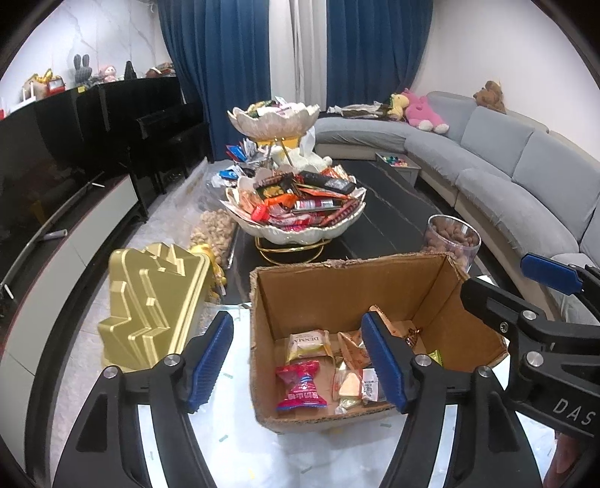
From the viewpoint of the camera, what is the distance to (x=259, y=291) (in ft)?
0.751

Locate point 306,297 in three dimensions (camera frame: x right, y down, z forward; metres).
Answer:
(0.010, 0.048, 0.260)

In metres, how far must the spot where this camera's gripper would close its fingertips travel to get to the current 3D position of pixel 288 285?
0.113

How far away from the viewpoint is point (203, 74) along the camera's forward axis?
1691 millimetres

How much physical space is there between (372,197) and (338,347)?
501 millimetres

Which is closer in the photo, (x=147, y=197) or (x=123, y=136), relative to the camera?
(x=123, y=136)

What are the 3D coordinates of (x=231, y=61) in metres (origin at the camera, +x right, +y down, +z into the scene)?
(-0.649, -1.913, 1.618)

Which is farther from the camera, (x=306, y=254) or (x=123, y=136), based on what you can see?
(x=123, y=136)

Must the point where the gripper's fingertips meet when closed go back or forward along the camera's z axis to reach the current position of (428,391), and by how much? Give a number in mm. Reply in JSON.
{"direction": "back", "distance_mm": 71}

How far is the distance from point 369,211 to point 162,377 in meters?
0.611

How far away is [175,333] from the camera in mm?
221

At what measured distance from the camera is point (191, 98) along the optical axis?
188.8 cm

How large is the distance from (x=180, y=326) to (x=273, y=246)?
28.2 cm

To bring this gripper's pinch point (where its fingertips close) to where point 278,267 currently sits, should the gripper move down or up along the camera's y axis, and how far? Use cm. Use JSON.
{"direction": "up", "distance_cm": 2.3}

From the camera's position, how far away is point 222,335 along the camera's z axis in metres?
0.104

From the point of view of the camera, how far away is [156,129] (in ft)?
4.000

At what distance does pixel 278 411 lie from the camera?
0.233m

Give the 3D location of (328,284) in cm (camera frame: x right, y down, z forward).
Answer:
(3.4, 3.2, 24.9)

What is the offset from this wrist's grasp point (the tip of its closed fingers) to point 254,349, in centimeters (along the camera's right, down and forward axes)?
(-3.2, 3.7, 3.2)

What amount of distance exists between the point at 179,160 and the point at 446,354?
2.006m

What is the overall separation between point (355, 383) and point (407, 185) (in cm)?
72.4

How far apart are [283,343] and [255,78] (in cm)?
237.8

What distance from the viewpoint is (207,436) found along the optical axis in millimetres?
213

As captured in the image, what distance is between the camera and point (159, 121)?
4.048ft

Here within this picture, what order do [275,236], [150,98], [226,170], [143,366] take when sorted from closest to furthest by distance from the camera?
[143,366]
[275,236]
[226,170]
[150,98]

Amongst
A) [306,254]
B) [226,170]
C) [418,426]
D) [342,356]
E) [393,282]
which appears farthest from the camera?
[226,170]

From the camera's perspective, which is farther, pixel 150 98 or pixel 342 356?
pixel 150 98
